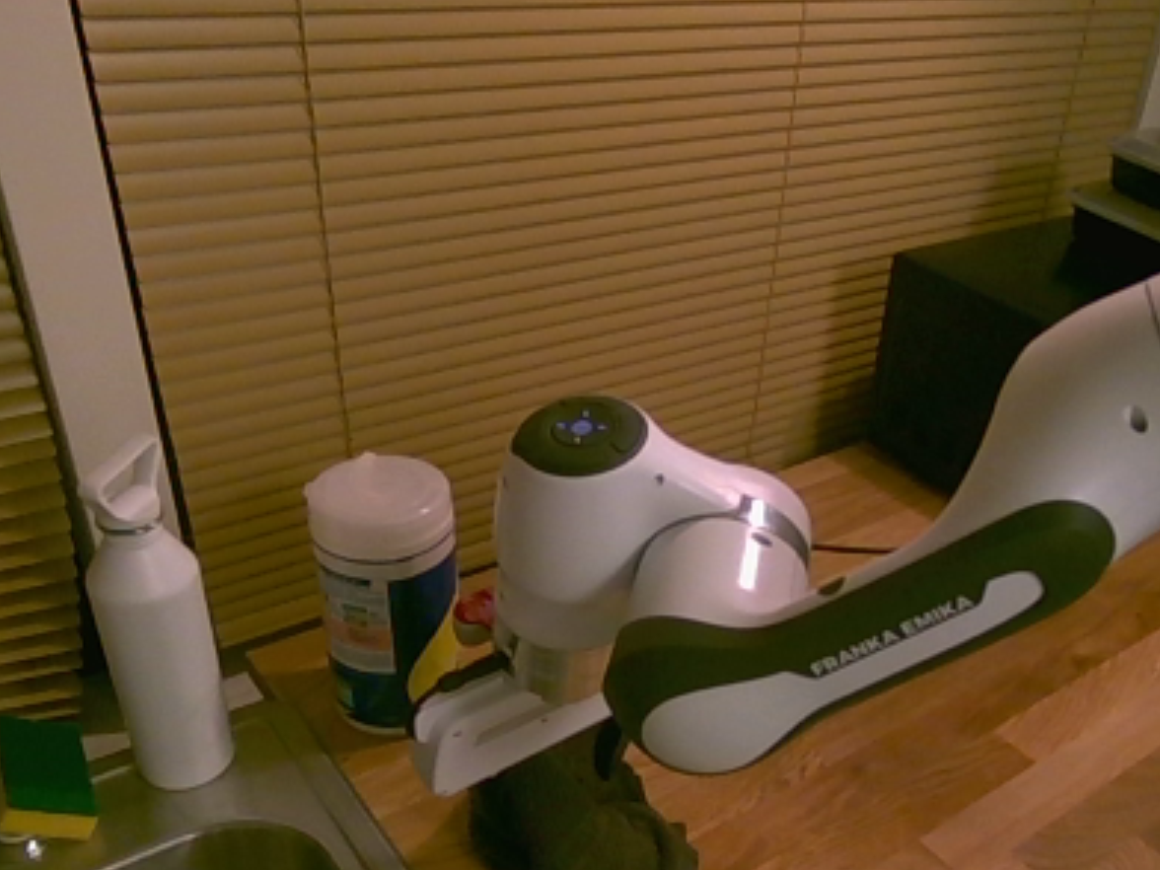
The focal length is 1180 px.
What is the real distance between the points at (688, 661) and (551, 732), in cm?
22.9
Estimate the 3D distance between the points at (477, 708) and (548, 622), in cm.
7.8
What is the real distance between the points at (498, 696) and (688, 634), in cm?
18.4
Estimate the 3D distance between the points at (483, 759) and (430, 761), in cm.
3.5
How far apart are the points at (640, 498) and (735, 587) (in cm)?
7.0
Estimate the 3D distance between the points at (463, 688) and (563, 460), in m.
0.176
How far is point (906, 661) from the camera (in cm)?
55.6
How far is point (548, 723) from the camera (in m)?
0.753
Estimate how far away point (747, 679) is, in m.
0.559
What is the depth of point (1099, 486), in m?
0.519
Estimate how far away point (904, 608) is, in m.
0.534
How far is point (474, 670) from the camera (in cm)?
69.5
